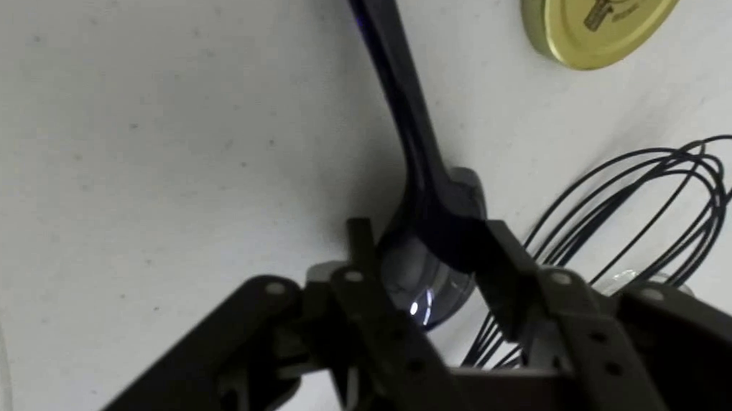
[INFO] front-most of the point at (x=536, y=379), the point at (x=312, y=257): The point at (x=536, y=379).
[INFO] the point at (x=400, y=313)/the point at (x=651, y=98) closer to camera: The point at (x=400, y=313).
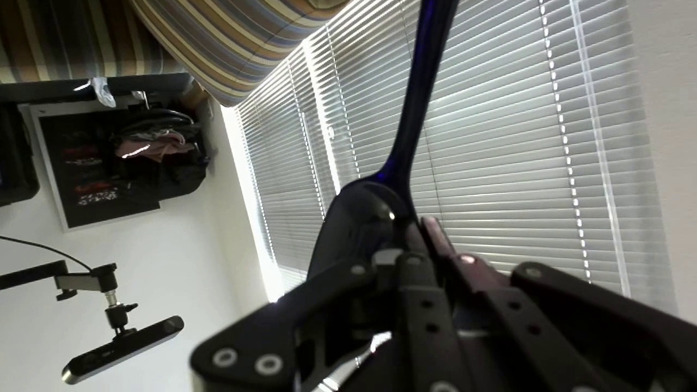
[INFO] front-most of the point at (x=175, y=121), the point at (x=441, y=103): The point at (x=441, y=103).
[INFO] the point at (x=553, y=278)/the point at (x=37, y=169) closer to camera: The point at (x=553, y=278).
